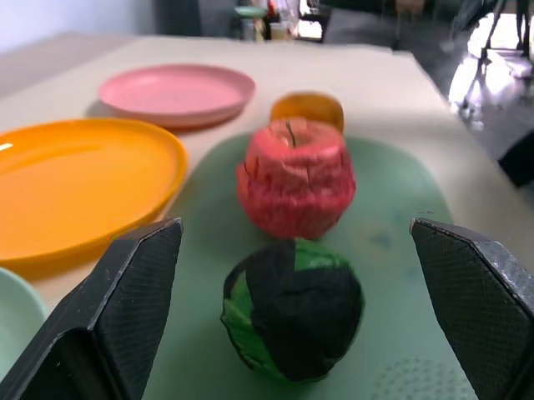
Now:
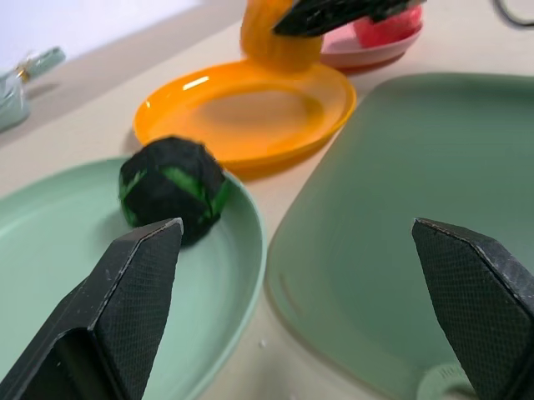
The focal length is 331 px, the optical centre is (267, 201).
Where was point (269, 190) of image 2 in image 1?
hidden
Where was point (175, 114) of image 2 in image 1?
out of view
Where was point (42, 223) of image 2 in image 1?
out of view
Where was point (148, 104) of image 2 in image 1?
out of view
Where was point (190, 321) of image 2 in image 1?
out of view
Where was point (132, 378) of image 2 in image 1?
on the gripper
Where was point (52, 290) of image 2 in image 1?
out of view
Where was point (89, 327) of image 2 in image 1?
on the gripper
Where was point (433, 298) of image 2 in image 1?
on the gripper
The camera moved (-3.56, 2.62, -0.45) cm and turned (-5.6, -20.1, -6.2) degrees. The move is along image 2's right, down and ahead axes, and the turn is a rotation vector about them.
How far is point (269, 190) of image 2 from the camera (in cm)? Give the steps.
Same point in image 1: hidden, so can't triangulate
Depth ≈ 22.7 cm
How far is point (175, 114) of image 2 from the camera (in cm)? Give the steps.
Same point in image 1: out of view, so can't triangulate
Depth ≈ 32.1 cm
